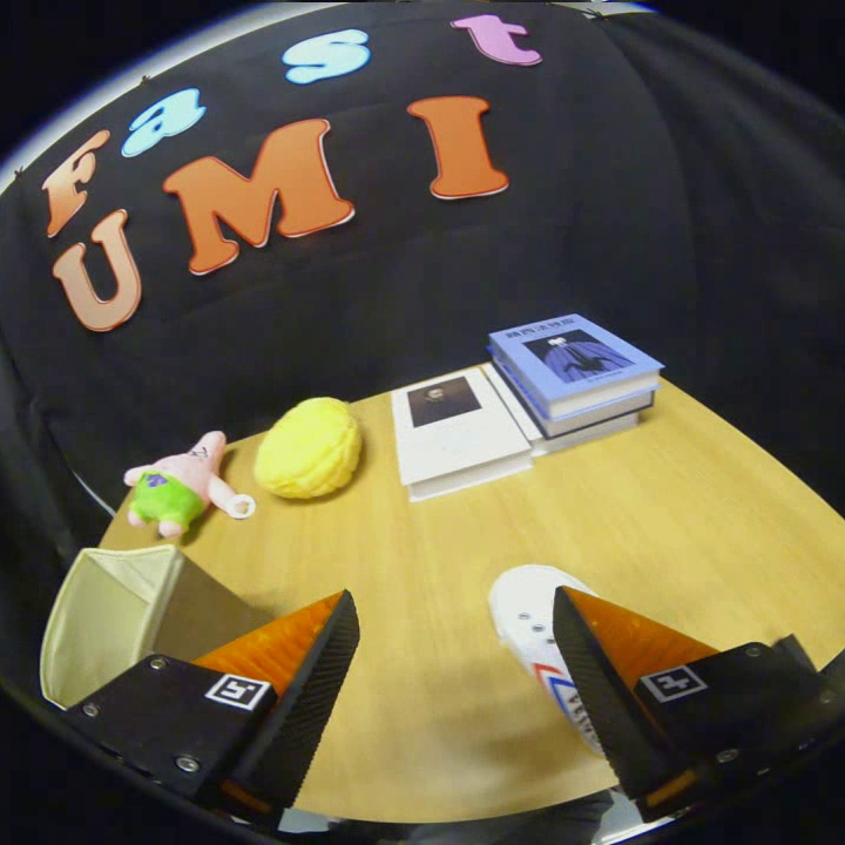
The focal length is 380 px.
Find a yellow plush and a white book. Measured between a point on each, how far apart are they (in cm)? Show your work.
Yellow plush: pixel (309, 450), depth ≈ 45.6 cm
White book: pixel (460, 441), depth ≈ 47.6 cm
Offset in the image plane ≈ 18.9 cm
Depth offset = 47.6 - 45.6 = 2.0 cm
Total distance = √(offset in the image plane² + depth offset²) = √(18.9² + 2.0²) = 19.0 cm
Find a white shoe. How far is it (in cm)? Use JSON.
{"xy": [522, 590], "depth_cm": 27.9}
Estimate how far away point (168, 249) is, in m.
0.528
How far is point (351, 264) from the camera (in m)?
0.650
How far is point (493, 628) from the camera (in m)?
0.287
